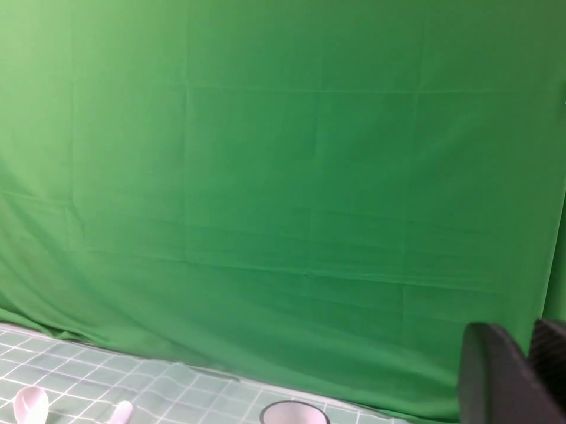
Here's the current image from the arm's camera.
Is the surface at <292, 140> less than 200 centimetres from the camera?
yes

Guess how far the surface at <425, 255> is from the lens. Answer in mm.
about 707 millimetres

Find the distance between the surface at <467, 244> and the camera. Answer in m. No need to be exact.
about 0.69 metres

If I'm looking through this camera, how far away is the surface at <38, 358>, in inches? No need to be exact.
about 32 inches

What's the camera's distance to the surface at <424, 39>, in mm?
about 667 millimetres

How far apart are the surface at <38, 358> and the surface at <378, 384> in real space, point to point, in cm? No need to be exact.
about 50 centimetres

